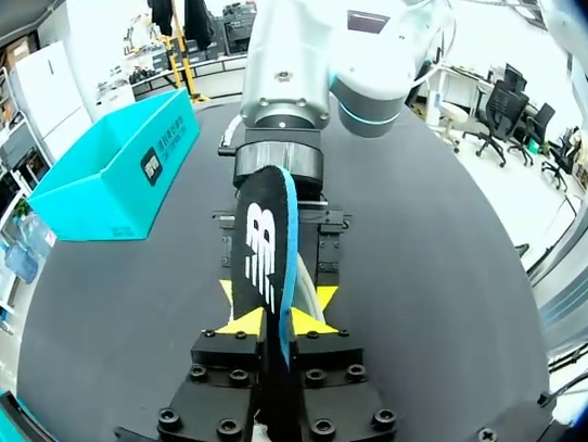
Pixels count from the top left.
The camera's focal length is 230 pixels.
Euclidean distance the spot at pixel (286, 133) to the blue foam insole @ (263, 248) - 11.4 centimeters
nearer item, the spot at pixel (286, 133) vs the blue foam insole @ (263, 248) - the blue foam insole @ (263, 248)
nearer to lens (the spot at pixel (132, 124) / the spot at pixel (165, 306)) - the spot at pixel (165, 306)
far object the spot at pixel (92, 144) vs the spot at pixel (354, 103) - the spot at pixel (92, 144)
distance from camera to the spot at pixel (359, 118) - 28.9 centimeters
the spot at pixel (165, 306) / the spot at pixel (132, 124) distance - 55.4 centimeters
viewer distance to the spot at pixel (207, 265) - 29.0 centimeters
